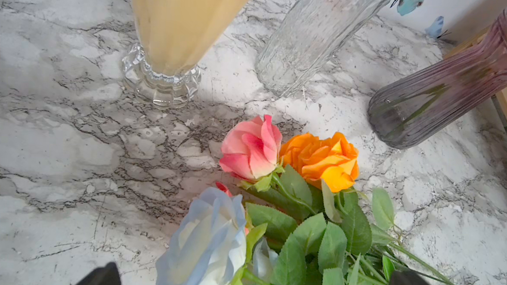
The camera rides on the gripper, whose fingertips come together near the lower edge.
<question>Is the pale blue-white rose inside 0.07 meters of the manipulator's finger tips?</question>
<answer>no</answer>
